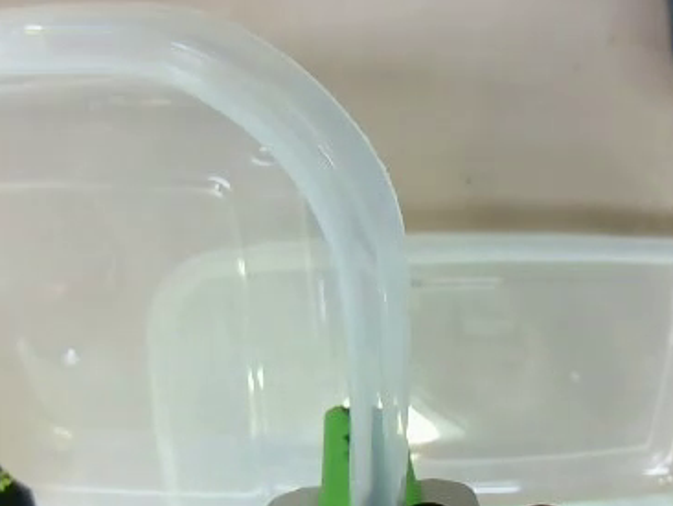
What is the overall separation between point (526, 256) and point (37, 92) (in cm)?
27.1

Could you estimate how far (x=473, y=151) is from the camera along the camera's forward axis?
0.34 metres

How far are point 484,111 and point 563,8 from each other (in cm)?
7.1

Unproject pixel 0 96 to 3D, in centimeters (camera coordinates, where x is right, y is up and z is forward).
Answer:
(-17.3, 8.3, 31.1)

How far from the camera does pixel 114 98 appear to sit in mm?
312

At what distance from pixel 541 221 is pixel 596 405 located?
0.408 feet

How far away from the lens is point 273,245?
335 mm

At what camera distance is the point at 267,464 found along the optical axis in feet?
1.21

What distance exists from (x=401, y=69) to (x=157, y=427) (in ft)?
0.78

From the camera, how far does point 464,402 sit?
0.38 m

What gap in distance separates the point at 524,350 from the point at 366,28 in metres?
0.20

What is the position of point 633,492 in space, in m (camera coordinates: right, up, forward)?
(0.200, -0.159, 0.399)

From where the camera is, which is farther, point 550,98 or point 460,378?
point 460,378

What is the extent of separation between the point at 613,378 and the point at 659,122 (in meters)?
0.15

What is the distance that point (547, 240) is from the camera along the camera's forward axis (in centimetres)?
35.2

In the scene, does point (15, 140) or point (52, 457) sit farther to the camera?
point (52, 457)

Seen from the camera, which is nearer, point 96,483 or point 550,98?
point 550,98

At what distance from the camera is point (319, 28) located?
1.072ft

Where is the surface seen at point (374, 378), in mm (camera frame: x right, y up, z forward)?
(7, -22, 117)

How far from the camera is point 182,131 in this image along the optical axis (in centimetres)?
31.8

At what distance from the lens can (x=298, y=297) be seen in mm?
343
